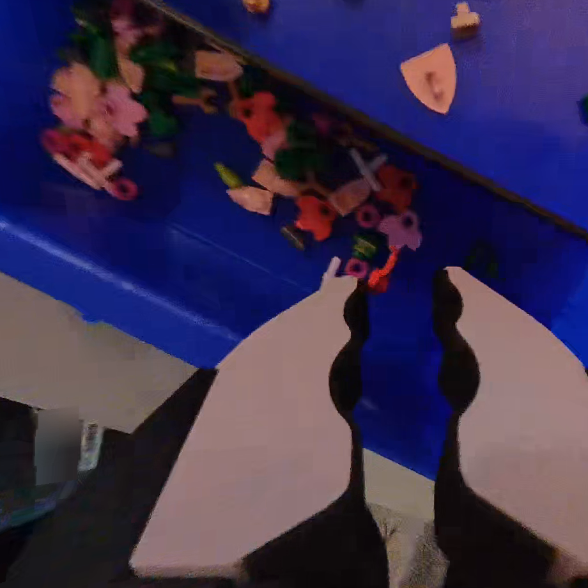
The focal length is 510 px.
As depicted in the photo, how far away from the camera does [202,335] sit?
14.7cm

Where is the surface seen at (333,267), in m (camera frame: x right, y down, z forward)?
(0.016, -0.008, 0.179)

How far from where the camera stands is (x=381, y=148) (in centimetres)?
16.9

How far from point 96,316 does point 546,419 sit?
0.397 ft

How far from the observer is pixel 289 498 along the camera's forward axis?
71 mm

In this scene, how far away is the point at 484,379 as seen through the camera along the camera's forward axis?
0.279 ft

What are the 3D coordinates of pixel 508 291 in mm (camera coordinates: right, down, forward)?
(76, -1, 168)

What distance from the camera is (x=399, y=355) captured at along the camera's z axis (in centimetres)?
17.8

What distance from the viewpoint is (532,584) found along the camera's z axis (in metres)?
0.054

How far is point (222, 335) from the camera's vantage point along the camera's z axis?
0.477 feet

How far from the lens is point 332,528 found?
0.068m

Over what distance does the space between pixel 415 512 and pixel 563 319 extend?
0.104m

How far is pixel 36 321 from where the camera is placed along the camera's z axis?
22.0 centimetres

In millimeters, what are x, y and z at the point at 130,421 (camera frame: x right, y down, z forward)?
(-61, 52, 222)
